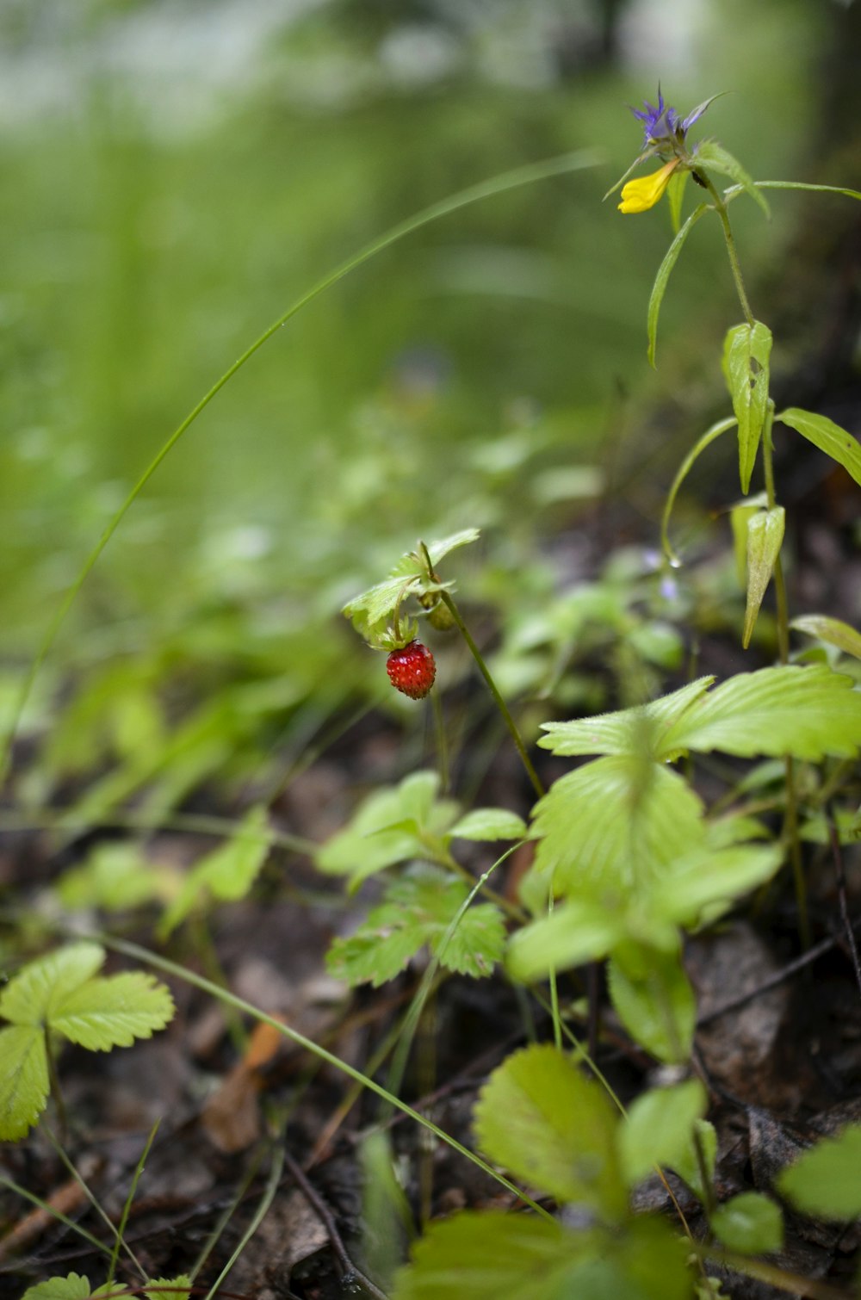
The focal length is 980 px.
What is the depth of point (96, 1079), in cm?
24.6
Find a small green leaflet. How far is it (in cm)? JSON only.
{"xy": [419, 927], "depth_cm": 18.5}
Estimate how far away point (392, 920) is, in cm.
18.7
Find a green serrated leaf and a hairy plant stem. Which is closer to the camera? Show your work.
Green serrated leaf: at (552, 1129), depth ≈ 12.9 cm
Hairy plant stem: at (494, 693), depth ≈ 16.6 cm
Compare the depths: 12.9 < 16.6
Closer to the camera: green serrated leaf
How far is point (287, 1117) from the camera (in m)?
0.214
